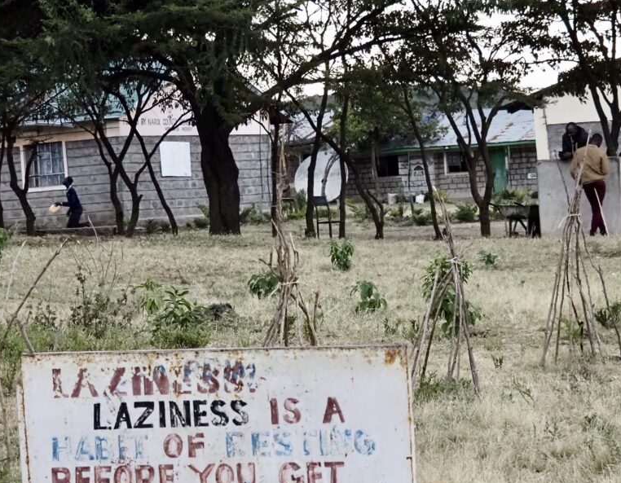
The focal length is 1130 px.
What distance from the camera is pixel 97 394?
12.3ft

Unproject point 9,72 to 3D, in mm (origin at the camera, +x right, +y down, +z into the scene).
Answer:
(-4621, -2602, 17288)

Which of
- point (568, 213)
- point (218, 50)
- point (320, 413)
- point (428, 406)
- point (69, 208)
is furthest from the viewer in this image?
point (69, 208)

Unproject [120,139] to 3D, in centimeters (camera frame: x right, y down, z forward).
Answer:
(-550, -294, 3258)

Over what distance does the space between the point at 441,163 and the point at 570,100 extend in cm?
852

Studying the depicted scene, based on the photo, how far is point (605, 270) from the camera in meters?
12.9

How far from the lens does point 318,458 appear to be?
3.69 m

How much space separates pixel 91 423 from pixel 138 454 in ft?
0.61

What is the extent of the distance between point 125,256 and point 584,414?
9.46 metres

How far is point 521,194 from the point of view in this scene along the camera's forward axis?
31.6m

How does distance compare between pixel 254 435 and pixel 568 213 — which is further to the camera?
pixel 568 213

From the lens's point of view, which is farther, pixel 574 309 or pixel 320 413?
pixel 574 309

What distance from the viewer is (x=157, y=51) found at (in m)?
17.9

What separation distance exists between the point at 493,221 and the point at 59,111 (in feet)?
35.0

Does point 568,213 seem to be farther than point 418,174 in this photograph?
No

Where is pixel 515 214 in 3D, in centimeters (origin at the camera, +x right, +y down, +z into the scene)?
(363, -48, 2006)

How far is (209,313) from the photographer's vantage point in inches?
375

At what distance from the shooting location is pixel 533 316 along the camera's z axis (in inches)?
380

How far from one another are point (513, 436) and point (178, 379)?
2.40 meters

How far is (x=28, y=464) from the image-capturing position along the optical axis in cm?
381

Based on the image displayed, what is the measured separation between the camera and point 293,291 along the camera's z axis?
16.9 feet

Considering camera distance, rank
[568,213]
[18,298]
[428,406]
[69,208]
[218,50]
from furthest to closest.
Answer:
[69,208] → [218,50] → [18,298] → [568,213] → [428,406]

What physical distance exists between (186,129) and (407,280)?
2274 centimetres
